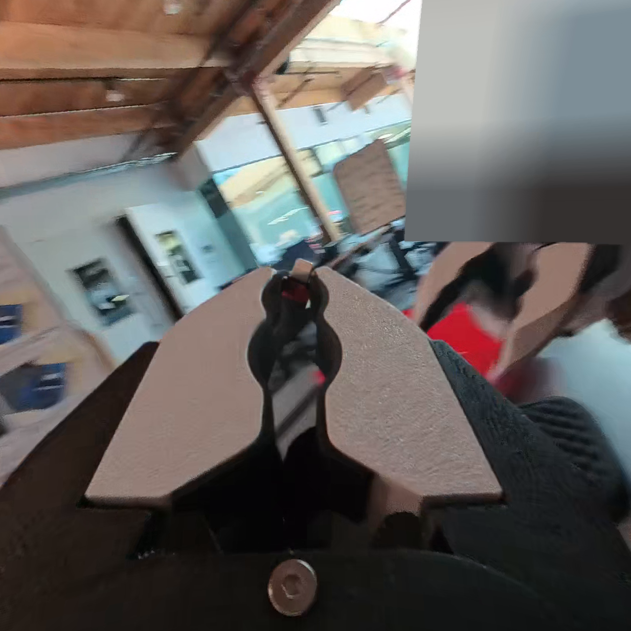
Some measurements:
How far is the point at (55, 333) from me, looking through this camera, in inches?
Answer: 25 inches
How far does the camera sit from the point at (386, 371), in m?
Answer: 0.09 meters
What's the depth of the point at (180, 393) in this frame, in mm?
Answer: 81 millimeters
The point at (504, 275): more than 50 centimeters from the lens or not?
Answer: no
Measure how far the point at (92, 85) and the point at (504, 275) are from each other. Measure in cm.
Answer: 519 centimeters
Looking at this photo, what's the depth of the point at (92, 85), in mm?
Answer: 4154 millimeters
